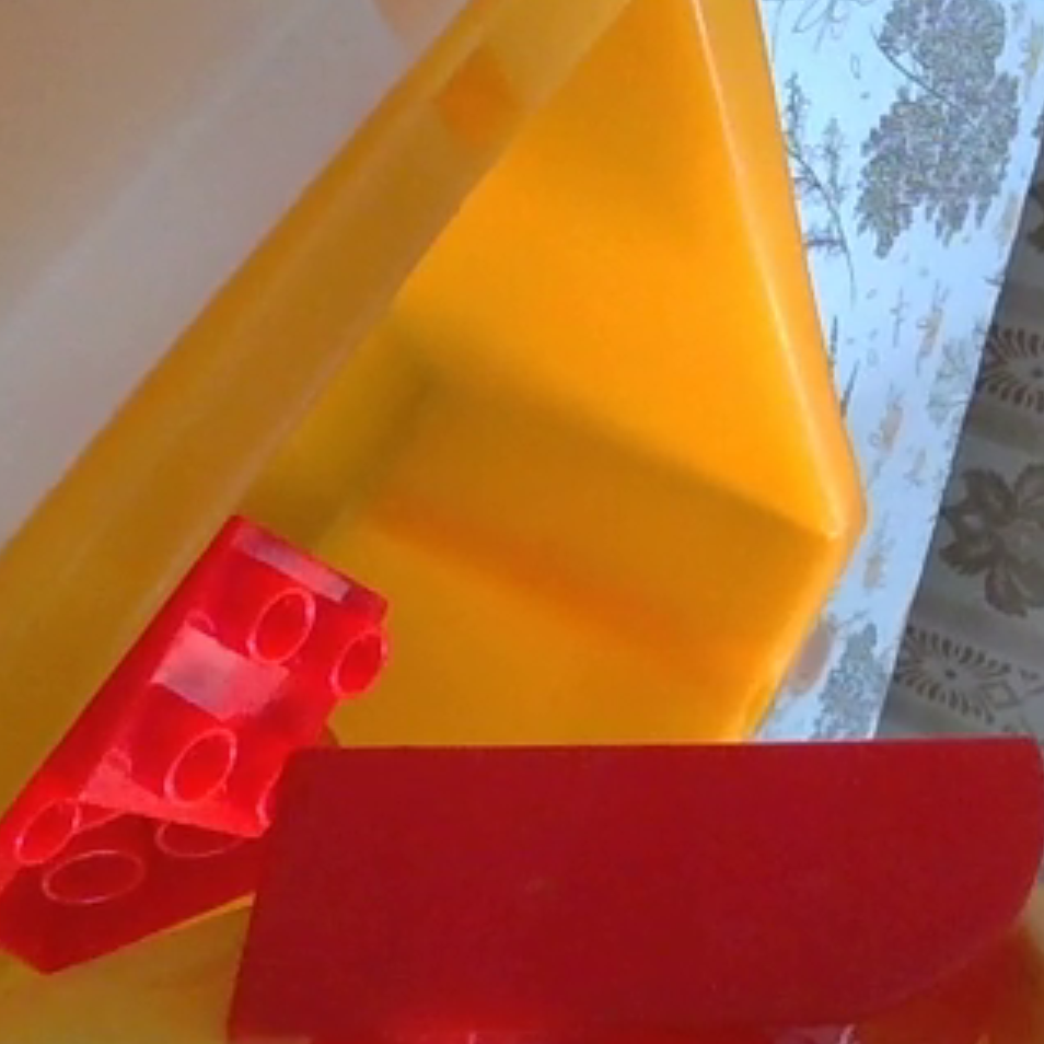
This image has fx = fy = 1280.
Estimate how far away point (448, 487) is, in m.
0.20
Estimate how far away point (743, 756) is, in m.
0.09
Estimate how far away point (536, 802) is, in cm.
8.2
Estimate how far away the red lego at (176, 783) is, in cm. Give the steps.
Real span: about 5.6 cm
Opposite edges: (37, 966), (336, 575)
Apparent span = sqrt((336 - 37)^2 + (966 - 575)^2) = 492 px
Distance from the camera = focal length * real span / apparent span = 1280 * 5.6 / 492 = 14.6 cm
